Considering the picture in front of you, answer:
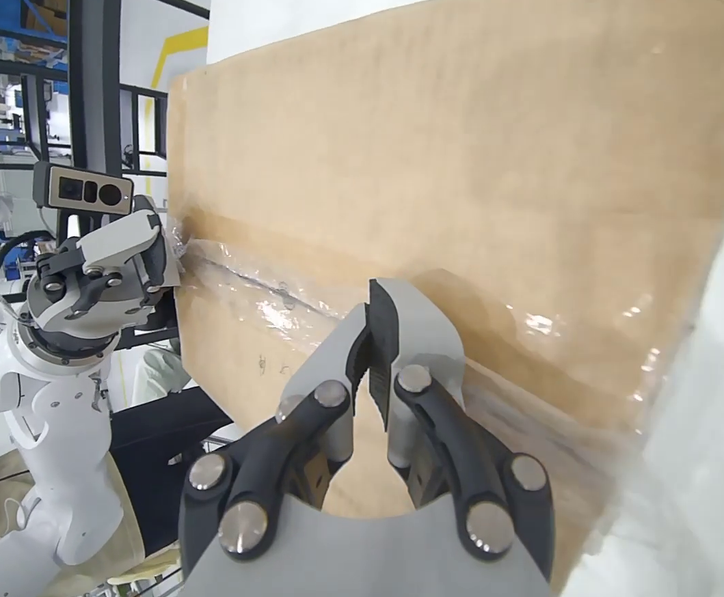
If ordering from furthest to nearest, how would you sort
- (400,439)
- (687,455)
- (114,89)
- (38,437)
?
(114,89) → (38,437) → (687,455) → (400,439)

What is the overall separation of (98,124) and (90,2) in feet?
0.807

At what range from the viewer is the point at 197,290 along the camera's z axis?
25.4cm

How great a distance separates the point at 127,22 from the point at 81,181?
9.617 ft

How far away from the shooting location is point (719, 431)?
179 mm

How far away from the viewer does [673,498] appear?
203 millimetres

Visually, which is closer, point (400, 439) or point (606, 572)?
point (400, 439)

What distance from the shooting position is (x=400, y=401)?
0.274 ft

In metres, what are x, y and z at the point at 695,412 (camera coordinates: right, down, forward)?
(0.212, 0.074, 0.187)

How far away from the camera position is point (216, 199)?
22.3 cm

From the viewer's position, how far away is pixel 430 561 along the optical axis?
5.8 cm

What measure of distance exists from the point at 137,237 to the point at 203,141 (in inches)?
2.97

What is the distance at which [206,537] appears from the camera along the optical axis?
65mm

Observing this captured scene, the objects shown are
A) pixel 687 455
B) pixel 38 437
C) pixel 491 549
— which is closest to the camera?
pixel 491 549

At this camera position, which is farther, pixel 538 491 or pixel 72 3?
pixel 72 3

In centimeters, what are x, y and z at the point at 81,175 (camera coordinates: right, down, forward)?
(-22.8, -9.8, 27.2)

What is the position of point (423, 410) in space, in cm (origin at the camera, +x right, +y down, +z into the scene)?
(1.5, 2.7, 7.9)

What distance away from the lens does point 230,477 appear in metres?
0.072

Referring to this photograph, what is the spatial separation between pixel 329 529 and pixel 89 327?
275 millimetres

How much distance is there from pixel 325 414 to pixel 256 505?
24 millimetres

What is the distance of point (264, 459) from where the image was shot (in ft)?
0.234

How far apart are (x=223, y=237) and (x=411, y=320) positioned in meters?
0.171
